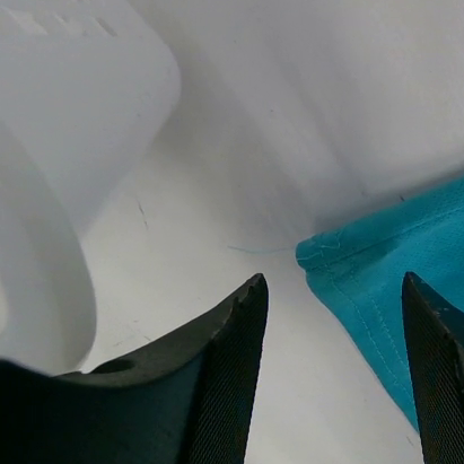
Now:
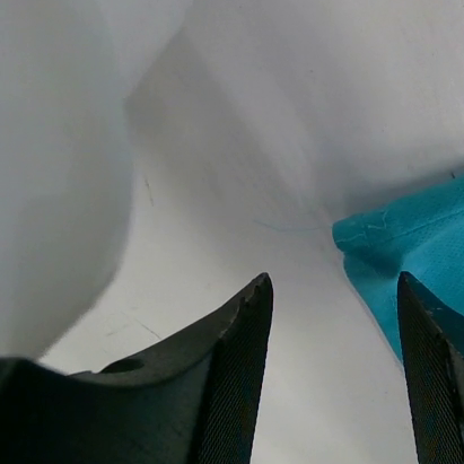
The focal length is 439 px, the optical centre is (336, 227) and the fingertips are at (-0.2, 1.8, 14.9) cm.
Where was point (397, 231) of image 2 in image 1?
[349, 250]
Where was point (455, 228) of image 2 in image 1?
[405, 246]
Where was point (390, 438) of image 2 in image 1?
[372, 444]
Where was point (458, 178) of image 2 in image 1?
[406, 201]
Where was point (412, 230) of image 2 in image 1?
[362, 250]
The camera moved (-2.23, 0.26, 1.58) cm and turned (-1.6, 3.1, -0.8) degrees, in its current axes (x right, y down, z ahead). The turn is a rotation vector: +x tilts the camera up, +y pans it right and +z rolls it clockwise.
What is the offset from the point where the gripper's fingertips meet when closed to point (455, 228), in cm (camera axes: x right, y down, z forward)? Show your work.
Match in image 1: (405, 246)
Lens distortion: small
Without the rotation = (405, 246) rotated by (1.6, -3.1, 0.8) degrees = (381, 234)
Parallax in x = 381 - 455 = -74 px
Pixels from centre = 381 - 336 = 45 px
Depth = (focal length * move right - pixels from centre * move ahead) / parallax = (439 * (-2.23) - 45 * 1.58) / (-74) = (-978.97 - 71.1) / (-74) = -1050.07 / (-74) = 14.2 cm
Right of the camera = (x - centre x) * depth / focal length = (455 - 336) * 14.2 / 439 = 3.8 cm
Down from the camera = (y - centre y) * depth / focal length = (228 - 227) * 14.2 / 439 = 0.0 cm
Offset = (right, down, depth) - fingertips = (3.8, 0.0, 14.2) - (-0.2, 1.8, 14.9) = (4.0, -1.8, -0.7) cm
Between the fingers? maybe
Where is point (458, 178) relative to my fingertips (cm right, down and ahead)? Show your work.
Match in image 1: (406, 201)
Lens distortion: small
Without the rotation = (406, 201) rotated by (1.6, -3.1, 0.8) degrees = (382, 190)
Parallax in x = 382 - 458 = -76 px
Pixels from centre = 382 - 336 = 46 px
Depth = (focal length * move right - pixels from centre * move ahead) / parallax = (439 * (-2.23) - 46 * 1.58) / (-76) = (-978.97 - 72.68) / (-76) = -1051.65 / (-76) = 13.8 cm
Right of the camera = (x - centre x) * depth / focal length = (458 - 336) * 13.8 / 439 = 3.8 cm
Down from the camera = (y - centre y) * depth / focal length = (178 - 227) * 13.8 / 439 = -1.5 cm
Offset = (right, down, depth) - fingertips = (3.8, -1.5, 13.8) - (-0.2, 1.8, 14.9) = (4.0, -3.3, -1.1) cm
Between the fingers? no
